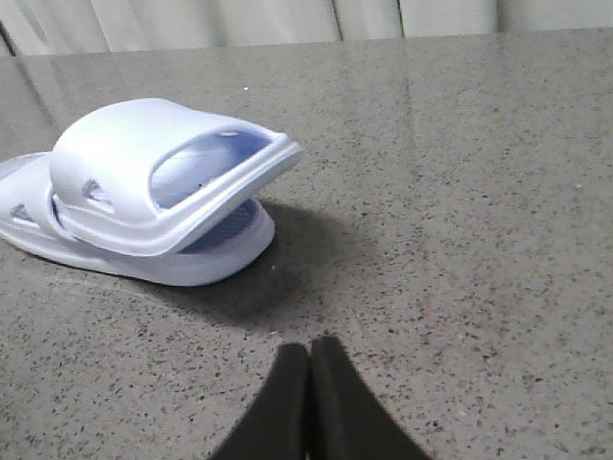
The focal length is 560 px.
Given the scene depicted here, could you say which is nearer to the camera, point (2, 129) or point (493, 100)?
point (493, 100)

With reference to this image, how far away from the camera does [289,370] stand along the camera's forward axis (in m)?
0.098

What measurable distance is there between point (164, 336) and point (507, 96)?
315mm

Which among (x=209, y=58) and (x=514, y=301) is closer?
(x=514, y=301)

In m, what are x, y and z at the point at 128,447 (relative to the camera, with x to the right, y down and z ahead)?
(-0.078, 0.096, 0.251)

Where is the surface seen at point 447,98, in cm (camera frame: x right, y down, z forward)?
(11.5, -10.7, 46.1)

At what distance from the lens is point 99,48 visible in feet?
2.717

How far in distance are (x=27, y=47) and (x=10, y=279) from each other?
2.183 ft

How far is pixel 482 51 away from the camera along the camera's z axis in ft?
1.717

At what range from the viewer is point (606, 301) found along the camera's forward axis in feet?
0.845

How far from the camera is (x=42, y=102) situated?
69.6cm

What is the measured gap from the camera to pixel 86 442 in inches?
10.21

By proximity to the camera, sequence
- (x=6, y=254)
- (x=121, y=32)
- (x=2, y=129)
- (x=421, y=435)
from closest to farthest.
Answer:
(x=421, y=435)
(x=6, y=254)
(x=2, y=129)
(x=121, y=32)

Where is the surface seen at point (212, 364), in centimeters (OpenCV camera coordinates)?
(-4.6, 6.7, 28.0)

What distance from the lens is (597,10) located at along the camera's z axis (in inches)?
20.13

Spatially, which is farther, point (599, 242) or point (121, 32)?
point (121, 32)

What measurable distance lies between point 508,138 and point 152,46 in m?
0.552

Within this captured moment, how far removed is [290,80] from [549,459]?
44.9 cm

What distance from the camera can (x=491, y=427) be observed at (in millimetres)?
221

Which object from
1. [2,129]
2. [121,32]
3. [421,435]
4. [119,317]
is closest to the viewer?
[421,435]

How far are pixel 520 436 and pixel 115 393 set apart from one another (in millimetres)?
186

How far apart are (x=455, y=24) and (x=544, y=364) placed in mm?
428

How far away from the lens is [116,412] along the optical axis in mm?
269
